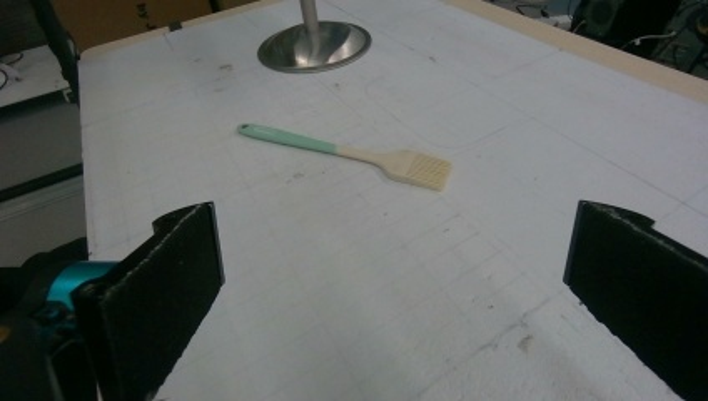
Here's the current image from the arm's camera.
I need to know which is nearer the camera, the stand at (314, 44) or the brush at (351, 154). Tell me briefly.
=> Going with the brush.
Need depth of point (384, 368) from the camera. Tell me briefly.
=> About 19.0 cm.
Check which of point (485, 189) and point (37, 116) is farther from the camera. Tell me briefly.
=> Point (37, 116) is further.
